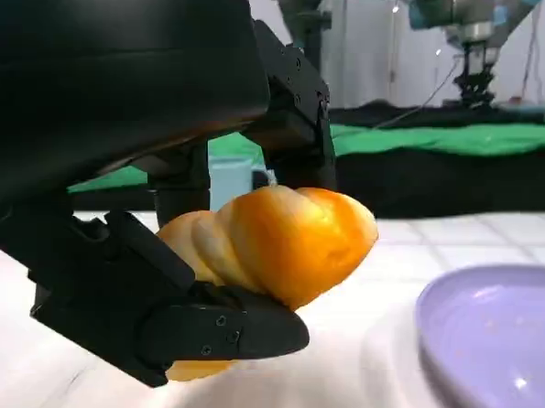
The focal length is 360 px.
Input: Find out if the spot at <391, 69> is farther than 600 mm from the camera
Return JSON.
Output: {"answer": true}
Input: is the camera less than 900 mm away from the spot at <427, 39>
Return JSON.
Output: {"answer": false}
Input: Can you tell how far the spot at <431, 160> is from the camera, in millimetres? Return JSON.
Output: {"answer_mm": 500}
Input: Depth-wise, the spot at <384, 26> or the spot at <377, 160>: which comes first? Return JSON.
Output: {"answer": "spot at <377, 160>"}
